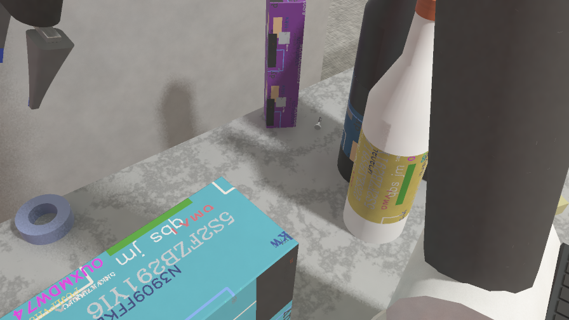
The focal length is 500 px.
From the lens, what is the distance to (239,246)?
0.245m

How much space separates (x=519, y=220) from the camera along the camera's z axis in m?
0.260

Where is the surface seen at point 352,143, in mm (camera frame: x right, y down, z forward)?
(83, -20, 612)

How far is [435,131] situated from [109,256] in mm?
176

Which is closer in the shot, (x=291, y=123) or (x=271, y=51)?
(x=271, y=51)

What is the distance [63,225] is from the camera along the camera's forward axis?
22.41 inches

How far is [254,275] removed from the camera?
0.234m

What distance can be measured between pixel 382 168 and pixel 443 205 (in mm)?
225

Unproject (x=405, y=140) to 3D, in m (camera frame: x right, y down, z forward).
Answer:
(0.114, -0.019, 0.468)

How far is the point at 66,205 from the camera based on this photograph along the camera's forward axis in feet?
1.924

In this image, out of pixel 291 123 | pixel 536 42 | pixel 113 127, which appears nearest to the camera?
pixel 536 42

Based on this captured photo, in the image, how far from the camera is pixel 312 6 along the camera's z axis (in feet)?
3.225

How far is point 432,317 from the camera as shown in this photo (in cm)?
31.6

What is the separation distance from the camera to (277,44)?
62.0cm

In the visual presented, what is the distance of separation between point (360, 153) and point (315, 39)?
1.913 feet

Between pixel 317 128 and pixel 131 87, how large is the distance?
0.333 meters

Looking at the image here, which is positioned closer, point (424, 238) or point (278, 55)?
point (424, 238)

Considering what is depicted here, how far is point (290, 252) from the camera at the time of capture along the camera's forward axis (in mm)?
247

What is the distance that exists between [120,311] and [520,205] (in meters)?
0.200

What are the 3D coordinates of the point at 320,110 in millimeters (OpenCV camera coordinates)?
(55, -76, 757)

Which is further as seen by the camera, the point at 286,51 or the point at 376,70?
the point at 286,51

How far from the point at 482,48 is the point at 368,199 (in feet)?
1.141

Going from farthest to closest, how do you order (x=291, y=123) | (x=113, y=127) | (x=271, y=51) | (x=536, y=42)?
1. (x=113, y=127)
2. (x=291, y=123)
3. (x=271, y=51)
4. (x=536, y=42)
